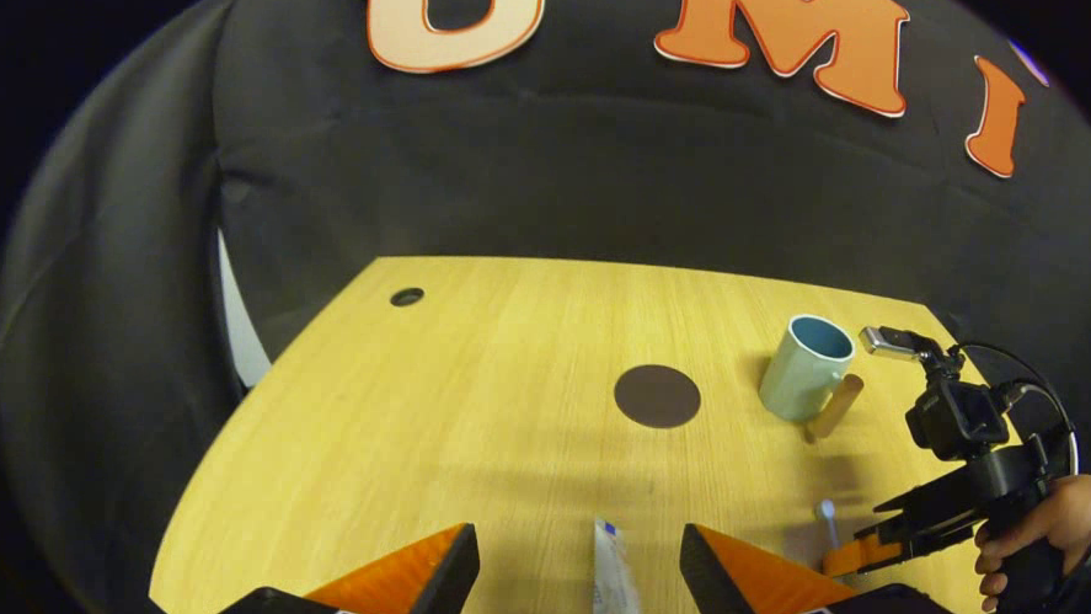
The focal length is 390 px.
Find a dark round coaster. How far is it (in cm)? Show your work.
Pixel: (656, 391)
Edge pixels: (614, 396), (700, 396)
Apparent size = 700 - 614 = 86 px
True size ≈ 9.8 cm
Distance = focal length × true size / apparent size = 390 × 9.8 / 86 = 44.4 cm
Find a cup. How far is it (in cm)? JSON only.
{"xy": [814, 354], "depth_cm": 33.2}
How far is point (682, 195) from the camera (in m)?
0.55
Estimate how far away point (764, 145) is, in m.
0.46
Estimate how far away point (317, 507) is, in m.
0.29
